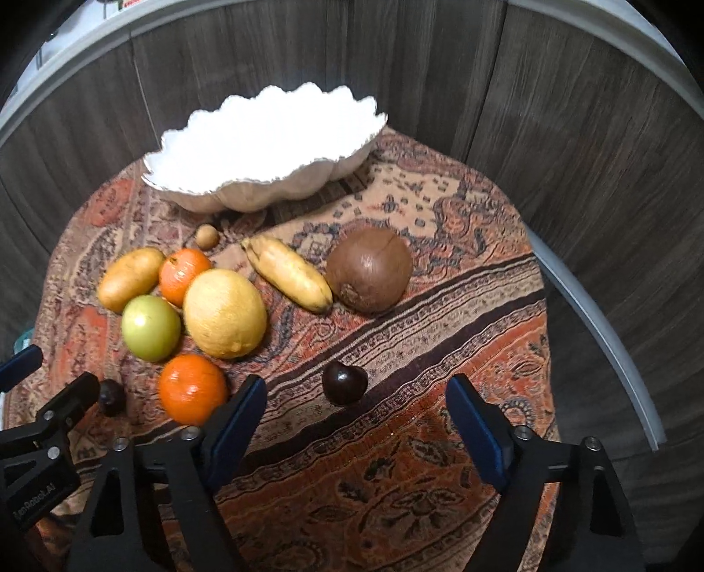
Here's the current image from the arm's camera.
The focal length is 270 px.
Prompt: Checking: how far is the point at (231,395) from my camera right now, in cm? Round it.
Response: 16 centimeters

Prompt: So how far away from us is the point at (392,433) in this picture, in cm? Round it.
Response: 15 centimeters

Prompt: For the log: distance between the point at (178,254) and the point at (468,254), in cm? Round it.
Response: 24 centimeters

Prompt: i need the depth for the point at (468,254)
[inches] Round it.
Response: 9 inches

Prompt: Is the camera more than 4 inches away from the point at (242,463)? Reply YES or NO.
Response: YES

